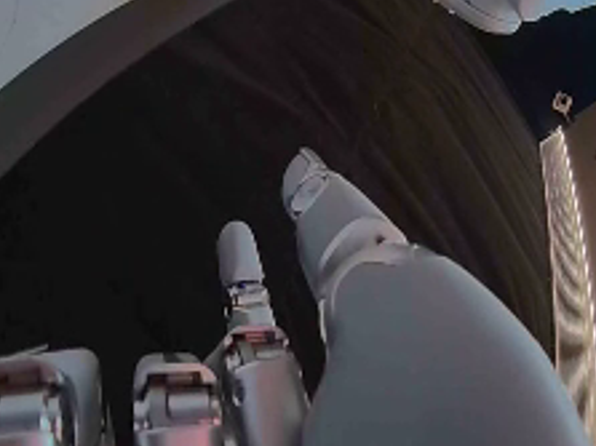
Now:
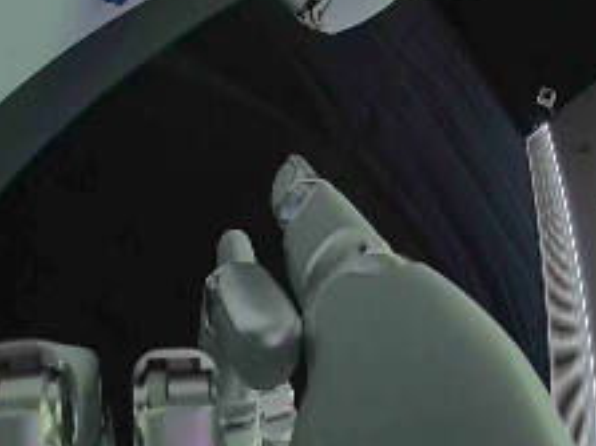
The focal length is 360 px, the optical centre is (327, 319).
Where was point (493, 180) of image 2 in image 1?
[505, 182]
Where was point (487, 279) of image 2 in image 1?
[497, 279]
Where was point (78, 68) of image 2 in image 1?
[107, 38]
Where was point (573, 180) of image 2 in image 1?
[586, 186]
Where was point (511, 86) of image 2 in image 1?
[527, 89]
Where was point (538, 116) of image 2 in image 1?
[553, 120]
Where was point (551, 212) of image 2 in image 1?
[563, 217]
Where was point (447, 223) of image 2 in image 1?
[459, 221]
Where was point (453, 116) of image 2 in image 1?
[467, 116]
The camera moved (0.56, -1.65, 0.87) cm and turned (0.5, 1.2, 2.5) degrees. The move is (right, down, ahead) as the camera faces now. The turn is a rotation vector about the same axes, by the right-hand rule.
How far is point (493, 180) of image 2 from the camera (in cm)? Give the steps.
Match in image 1: (505, 182)
Lens distortion: too large to triangulate
Estimated depth ≈ 178.0 cm
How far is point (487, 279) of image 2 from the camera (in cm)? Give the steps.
Match in image 1: (497, 279)
Lens distortion: too large to triangulate
Estimated depth ≈ 141.4 cm
